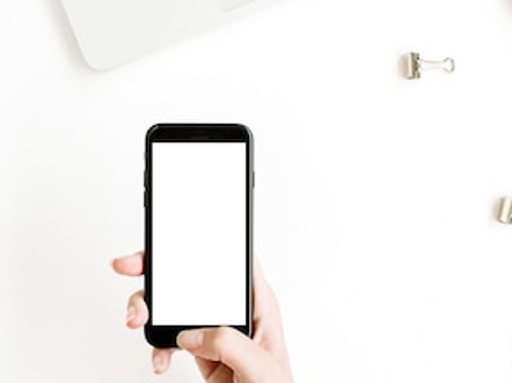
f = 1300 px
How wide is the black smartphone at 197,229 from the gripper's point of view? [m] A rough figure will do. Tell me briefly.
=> Edge to edge, the black smartphone at 197,229 spans 0.07 metres.
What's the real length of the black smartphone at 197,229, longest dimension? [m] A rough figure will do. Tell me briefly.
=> The maximum extent of the black smartphone at 197,229 is roughly 0.16 metres.
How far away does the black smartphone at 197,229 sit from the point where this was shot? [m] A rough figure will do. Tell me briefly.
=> The black smartphone at 197,229 has a depth from the camera of 0.90 metres.
